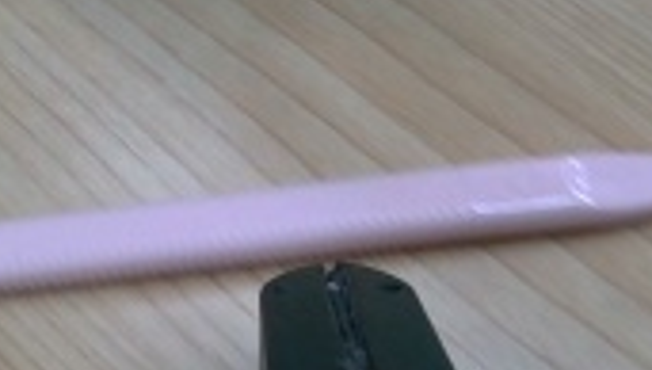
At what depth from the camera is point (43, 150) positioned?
15.2cm

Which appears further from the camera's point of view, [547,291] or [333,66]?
[333,66]

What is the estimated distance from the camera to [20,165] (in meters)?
0.15

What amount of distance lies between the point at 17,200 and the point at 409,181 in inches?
2.74

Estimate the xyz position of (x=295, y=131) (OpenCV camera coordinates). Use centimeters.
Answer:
(-0.6, -0.9, 15.3)

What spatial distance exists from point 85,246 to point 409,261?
54 mm

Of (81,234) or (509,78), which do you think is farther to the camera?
(509,78)

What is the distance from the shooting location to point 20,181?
14.8 cm

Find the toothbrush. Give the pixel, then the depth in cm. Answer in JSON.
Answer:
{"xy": [444, 211], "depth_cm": 13.7}

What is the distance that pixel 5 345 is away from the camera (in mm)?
131

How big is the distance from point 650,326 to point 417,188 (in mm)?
42

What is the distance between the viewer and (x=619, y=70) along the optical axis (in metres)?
0.16

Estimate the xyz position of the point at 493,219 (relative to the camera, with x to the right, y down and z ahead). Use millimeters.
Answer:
(27, 6, 137)

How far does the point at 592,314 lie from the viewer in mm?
133

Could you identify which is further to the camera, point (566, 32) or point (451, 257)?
point (566, 32)

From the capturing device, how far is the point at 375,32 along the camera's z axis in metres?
0.17

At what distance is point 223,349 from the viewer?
0.13 m

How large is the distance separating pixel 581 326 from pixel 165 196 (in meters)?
0.07
